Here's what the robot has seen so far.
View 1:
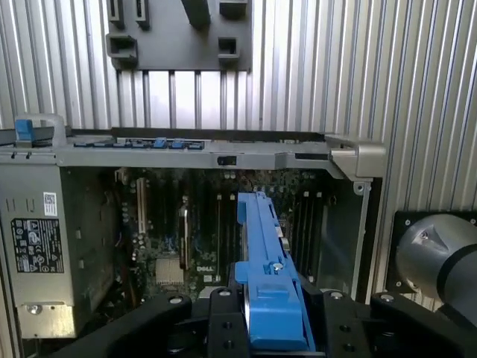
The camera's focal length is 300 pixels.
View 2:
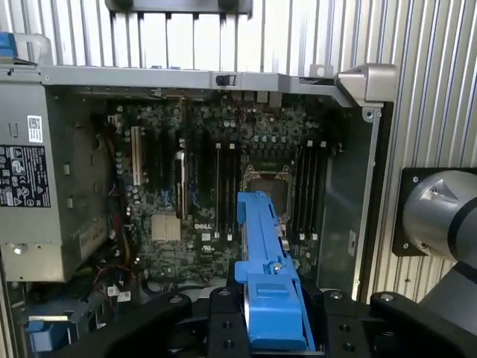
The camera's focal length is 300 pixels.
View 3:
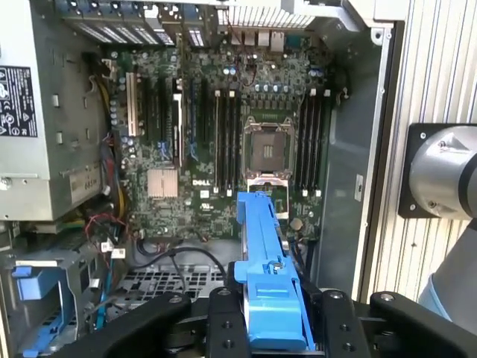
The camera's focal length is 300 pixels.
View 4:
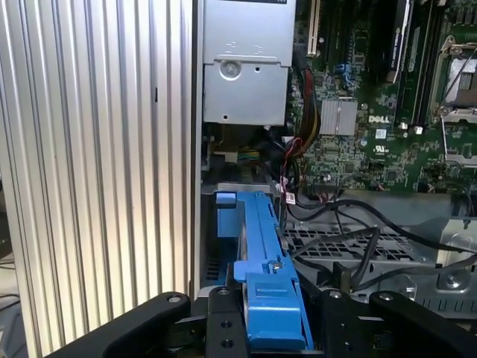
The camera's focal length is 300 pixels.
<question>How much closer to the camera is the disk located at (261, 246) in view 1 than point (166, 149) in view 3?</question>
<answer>11.2 inches</answer>
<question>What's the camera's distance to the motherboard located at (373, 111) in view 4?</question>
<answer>about 14.9 inches</answer>
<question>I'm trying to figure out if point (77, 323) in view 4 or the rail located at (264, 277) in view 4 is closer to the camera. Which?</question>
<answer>the rail located at (264, 277) in view 4</answer>
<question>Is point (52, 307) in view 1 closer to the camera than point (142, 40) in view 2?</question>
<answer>yes</answer>
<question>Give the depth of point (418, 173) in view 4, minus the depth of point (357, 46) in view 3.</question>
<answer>2.7 inches</answer>
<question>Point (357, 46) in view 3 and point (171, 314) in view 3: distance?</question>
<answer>about 13.4 inches</answer>
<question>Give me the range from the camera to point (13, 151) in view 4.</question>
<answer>about 17.7 inches</answer>
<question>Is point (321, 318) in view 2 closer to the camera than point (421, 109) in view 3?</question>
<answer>yes</answer>
